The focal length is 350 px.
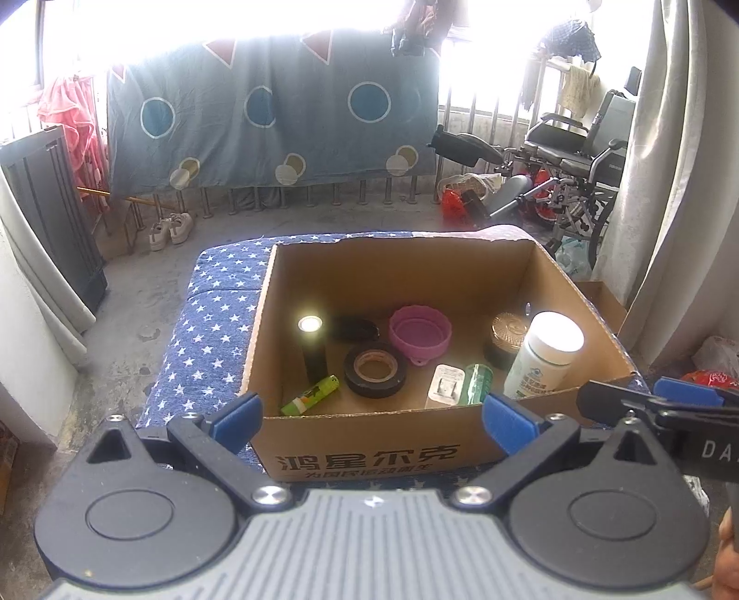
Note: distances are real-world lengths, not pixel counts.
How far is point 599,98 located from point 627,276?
132.4 centimetres

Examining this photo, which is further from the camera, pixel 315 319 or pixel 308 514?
pixel 315 319

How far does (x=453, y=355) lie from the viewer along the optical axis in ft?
1.31

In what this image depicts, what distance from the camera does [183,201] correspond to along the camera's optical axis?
1684 millimetres

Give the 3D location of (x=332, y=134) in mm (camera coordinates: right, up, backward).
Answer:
(-204, 929, -1588)

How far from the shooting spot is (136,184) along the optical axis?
1469 mm

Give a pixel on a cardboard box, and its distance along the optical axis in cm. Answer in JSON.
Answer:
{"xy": [370, 443], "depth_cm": 23.0}

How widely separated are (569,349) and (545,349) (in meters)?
0.02

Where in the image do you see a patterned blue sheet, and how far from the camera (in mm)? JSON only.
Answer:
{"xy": [273, 116], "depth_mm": 1455}

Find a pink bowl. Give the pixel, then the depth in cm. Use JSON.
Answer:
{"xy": [419, 333], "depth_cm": 41.5}

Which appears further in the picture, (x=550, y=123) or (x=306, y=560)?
(x=550, y=123)

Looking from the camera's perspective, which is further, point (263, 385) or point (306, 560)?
point (263, 385)

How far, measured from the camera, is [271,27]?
3.786 ft

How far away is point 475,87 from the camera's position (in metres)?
1.55

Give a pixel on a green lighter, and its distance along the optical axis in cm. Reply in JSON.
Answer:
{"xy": [311, 393], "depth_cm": 33.3}

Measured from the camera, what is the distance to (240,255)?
551 millimetres

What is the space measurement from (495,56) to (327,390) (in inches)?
78.28

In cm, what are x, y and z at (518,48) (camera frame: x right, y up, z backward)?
(81.8, 148.9, -135.8)

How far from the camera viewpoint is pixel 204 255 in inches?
21.85

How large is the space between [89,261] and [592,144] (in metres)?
2.47

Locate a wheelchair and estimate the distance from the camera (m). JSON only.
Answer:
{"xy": [573, 171], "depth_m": 1.147}

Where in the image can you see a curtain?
(670, 185)

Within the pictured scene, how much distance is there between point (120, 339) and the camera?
103.9 centimetres
